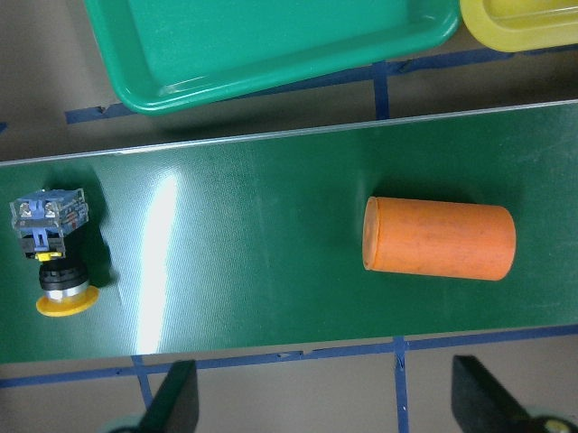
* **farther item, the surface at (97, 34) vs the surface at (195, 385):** The surface at (97, 34).
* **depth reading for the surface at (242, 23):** 31 cm.
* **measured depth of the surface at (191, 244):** 29 cm.
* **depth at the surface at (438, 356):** 38 cm.
